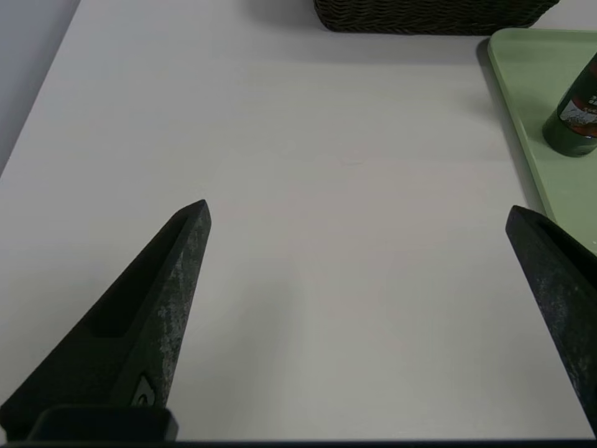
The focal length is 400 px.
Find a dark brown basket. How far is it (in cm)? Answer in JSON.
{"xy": [467, 17], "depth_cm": 40.6}
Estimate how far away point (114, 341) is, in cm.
7.2
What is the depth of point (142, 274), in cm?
8.9
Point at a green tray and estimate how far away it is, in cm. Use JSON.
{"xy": [589, 187], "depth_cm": 33.2}
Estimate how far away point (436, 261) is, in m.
0.292
